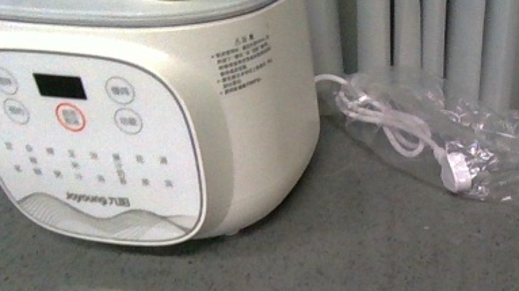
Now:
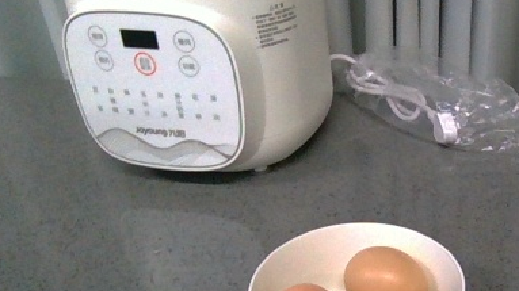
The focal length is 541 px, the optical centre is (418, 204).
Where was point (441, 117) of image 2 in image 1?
[451, 160]
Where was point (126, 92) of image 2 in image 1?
[49, 151]
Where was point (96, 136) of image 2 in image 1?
[17, 200]
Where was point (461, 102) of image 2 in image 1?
[476, 143]
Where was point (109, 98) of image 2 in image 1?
[27, 157]
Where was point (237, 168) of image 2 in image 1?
[200, 237]
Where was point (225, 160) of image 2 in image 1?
[183, 233]
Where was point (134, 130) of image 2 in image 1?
[64, 196]
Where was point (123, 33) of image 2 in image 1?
[39, 78]
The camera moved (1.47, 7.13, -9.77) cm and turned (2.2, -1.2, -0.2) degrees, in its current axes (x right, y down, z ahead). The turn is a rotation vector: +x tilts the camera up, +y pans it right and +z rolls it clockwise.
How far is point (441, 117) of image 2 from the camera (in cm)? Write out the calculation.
Match in image 1: (451, 160)
Lens distortion: small
With the camera's turn undone = (451, 160) rotated by (-2.2, 1.2, 0.2) degrees = (462, 181)
Disparity in y = 181 - 117 = 64 px
Pixels from centre = 181 - 204 = -23 px
Depth = (focal length * move down - pixels from centre * move ahead) / disparity = (541 * 7.13 - (-23) * (-9.77)) / 64 = (3857.33 - 224.71) / 64 = 3632.62 / 64 = 56.8 cm
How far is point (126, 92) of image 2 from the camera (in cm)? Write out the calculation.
Match in image 1: (49, 151)
Lens distortion: small
With the camera's turn undone = (49, 151) rotated by (-2.2, 1.2, 0.2) degrees = (67, 171)
Disparity in y = 171 - 92 = 79 px
Pixels from centre = 171 - 204 = -33 px
Depth = (focal length * move down - pixels from centre * move ahead) / disparity = (541 * 7.13 - (-33) * (-9.77)) / 79 = (3857.33 - 322.41) / 79 = 3534.92 / 79 = 44.7 cm
